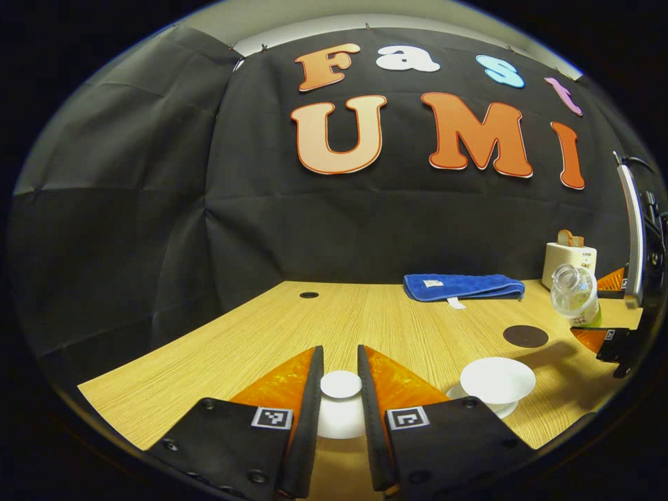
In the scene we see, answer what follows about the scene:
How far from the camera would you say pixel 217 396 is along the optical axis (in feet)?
0.619

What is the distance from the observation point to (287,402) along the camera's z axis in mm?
75

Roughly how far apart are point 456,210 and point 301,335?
1.868 feet

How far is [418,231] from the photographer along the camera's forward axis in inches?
24.91

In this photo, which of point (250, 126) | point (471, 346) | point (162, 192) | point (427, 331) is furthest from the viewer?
point (250, 126)

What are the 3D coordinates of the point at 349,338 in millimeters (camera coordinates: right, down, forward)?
(28, 184, 380)

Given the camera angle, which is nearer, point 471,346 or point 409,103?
point 471,346

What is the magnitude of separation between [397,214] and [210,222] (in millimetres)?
622

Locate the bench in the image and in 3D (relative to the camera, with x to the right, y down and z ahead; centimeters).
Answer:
(282, 335), at (-9.9, 18.2, 38.8)

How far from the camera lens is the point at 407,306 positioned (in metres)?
0.532

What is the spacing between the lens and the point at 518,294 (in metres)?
0.454

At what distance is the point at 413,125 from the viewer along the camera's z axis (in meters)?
0.551

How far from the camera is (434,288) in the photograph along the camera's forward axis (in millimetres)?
583

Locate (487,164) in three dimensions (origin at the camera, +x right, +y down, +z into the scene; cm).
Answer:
(47.0, -30.5, 51.9)

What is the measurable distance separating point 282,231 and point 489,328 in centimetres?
66.2

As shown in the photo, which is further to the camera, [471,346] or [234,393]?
[471,346]

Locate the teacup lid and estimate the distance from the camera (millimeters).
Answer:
[339, 384], 95 millimeters

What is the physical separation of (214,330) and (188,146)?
25.20 inches

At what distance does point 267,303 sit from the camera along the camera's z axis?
1.870 feet
